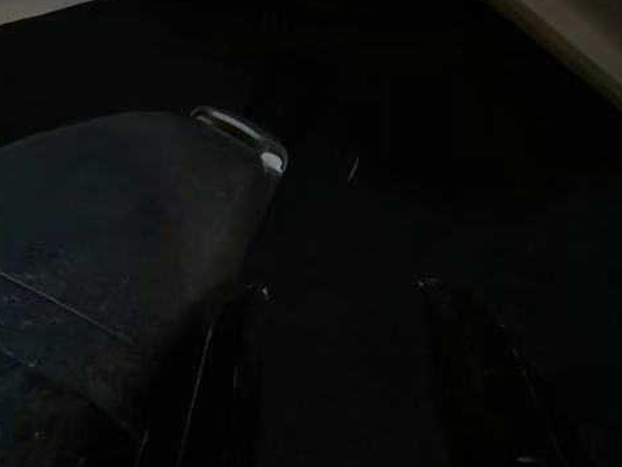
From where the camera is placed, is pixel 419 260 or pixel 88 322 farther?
pixel 419 260

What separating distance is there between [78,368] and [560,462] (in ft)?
0.216

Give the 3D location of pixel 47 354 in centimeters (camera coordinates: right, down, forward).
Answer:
(-3.8, 1.8, 7.6)

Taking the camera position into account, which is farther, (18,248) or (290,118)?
(290,118)

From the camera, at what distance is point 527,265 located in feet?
1.949

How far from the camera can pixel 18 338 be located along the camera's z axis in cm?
7.5

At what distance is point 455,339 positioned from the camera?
3.40 inches

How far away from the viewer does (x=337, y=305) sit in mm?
597

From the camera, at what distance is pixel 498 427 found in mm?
70

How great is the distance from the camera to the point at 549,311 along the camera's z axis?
598 mm

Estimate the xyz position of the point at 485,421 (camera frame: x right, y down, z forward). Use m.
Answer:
(0.024, 0.025, 0.073)

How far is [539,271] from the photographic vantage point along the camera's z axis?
1.951 ft

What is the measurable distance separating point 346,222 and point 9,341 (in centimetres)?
52.5

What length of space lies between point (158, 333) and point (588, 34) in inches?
21.78

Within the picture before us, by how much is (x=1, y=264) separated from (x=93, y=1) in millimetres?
583

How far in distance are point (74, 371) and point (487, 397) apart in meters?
0.059

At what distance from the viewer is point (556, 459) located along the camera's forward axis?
6.5 centimetres

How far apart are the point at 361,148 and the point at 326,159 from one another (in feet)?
0.135

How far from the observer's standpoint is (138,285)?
4.00 inches

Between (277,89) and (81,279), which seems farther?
(277,89)

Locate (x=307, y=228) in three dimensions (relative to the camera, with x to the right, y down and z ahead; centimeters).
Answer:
(-0.5, -0.5, 59.2)
